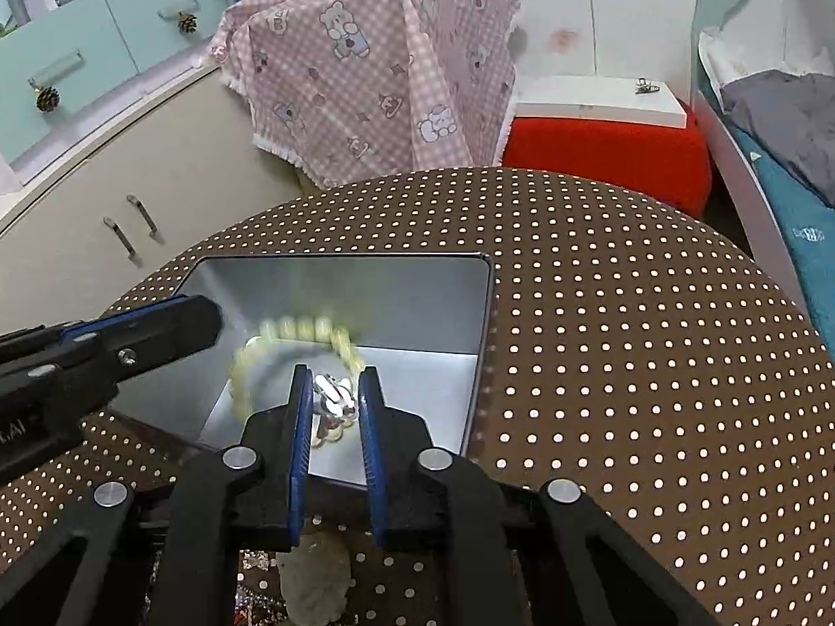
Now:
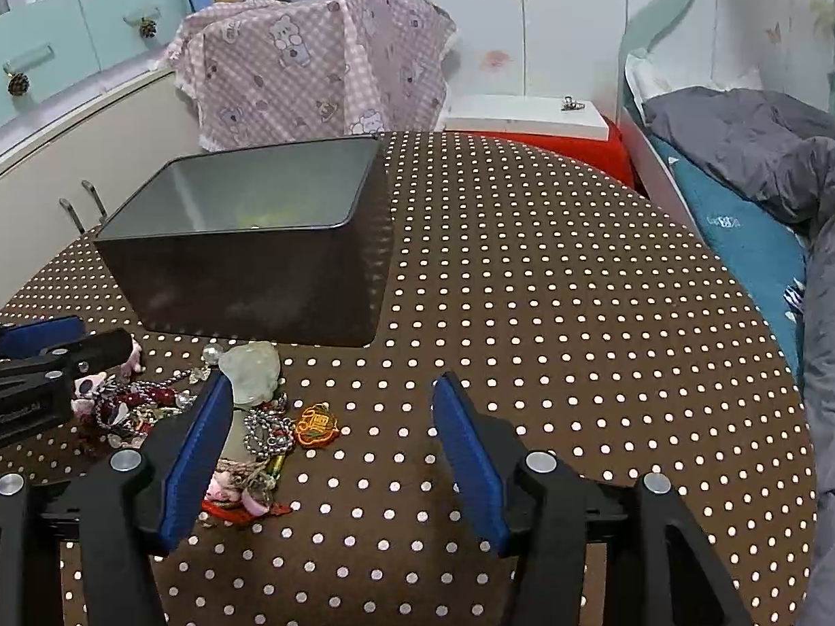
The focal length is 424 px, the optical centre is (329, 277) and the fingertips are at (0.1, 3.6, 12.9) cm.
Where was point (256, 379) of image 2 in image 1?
[322, 600]
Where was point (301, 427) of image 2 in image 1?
out of view
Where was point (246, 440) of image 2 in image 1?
out of view
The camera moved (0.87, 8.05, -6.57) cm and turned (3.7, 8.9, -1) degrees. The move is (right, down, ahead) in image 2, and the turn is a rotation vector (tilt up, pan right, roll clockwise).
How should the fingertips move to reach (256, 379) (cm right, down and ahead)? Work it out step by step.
Match in image 1: (322, 600)
Lens distortion: too large to triangulate
Estimated depth: about 17.9 cm
Right of the camera: about -3.2 cm
Down from the camera: about 4.5 cm
Offset = (right, down, depth) - fingertips = (-3.2, 4.5, 17.9) - (0.1, 3.6, 12.9) = (-3.3, 0.9, 5.0) cm
Between the fingers? no
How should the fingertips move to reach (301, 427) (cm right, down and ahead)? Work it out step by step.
Match in image 1: out of view, so can't triangulate
Estimated depth: about 16.3 cm
Right of the camera: about -1.1 cm
Down from the camera: about 6.1 cm
Offset = (right, down, depth) - fingertips = (-1.1, 6.1, 16.3) - (0.1, 3.6, 12.9) = (-1.2, 2.5, 3.4) cm
Between the fingers? no
